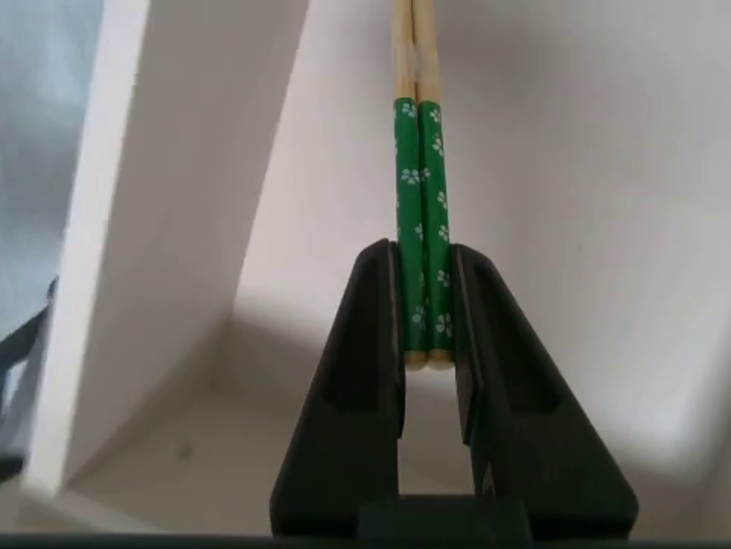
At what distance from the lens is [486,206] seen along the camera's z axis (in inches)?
11.32

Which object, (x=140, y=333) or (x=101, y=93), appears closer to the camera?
(x=101, y=93)

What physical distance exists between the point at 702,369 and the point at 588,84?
0.175 metres

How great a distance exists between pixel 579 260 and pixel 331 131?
0.537 feet

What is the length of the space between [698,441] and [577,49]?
0.779ft

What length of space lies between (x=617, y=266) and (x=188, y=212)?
23.3 centimetres

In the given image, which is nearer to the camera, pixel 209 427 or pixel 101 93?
pixel 101 93

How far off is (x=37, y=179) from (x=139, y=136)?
0.729m

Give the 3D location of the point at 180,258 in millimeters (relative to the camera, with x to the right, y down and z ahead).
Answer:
(-92, -8, 254)

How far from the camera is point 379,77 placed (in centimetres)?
28.6

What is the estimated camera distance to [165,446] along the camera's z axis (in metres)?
0.287

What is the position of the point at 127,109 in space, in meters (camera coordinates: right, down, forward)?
(-0.084, -0.059, 0.180)

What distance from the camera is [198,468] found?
28.0 cm

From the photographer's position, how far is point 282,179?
0.312 meters

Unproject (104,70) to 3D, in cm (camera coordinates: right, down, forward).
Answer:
(-9.1, -7.1, 17.7)

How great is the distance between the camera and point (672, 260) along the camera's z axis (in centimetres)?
26.8

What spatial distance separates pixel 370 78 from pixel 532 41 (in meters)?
0.091

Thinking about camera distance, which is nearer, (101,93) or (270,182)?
(101,93)

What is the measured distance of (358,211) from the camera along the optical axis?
30.6 centimetres

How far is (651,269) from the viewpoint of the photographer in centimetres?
27.3

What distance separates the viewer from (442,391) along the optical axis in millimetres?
317
